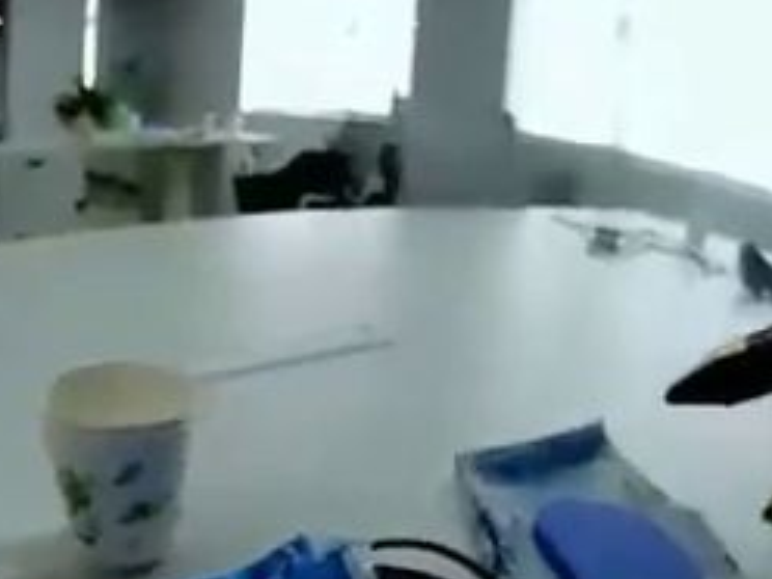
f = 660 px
Question: Give me the longest visible dimension of the paper cup.
Answer: 0.097 m

Question: What's the grasp width for the paper cup?
Answer: 0.055 m

Question: Report the depth value at the paper cup.
Answer: 0.258 m

